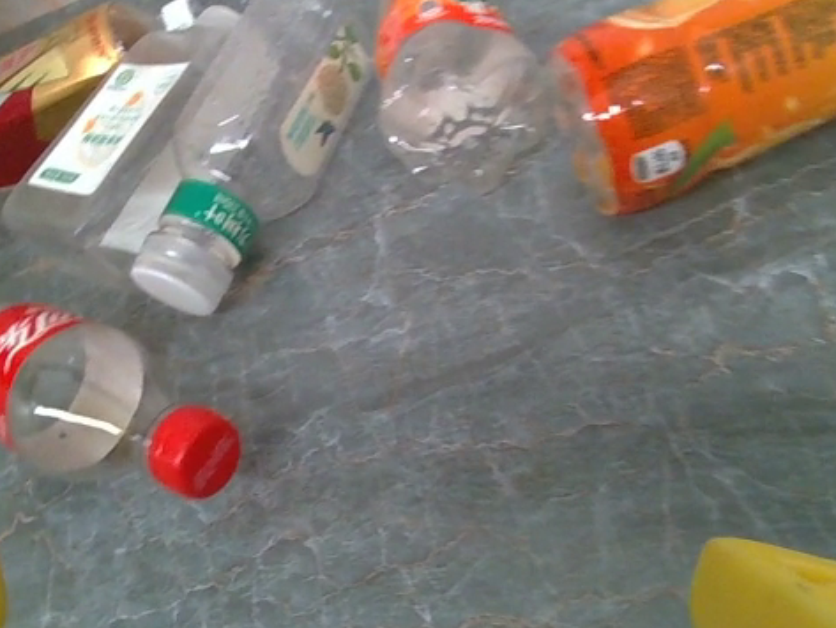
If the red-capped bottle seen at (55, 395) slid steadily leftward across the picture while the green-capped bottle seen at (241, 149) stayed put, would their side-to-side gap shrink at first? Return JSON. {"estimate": "no"}
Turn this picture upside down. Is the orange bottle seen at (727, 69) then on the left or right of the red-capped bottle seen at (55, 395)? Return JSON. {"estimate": "left"}
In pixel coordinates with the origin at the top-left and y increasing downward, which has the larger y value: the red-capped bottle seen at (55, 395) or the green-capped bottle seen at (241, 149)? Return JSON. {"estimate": "the red-capped bottle"}
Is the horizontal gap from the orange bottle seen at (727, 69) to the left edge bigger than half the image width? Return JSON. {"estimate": "yes"}
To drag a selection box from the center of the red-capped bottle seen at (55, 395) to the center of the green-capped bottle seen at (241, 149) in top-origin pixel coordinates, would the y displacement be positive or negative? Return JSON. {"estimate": "negative"}
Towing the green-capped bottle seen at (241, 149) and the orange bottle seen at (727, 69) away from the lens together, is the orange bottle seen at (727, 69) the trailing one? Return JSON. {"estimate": "yes"}
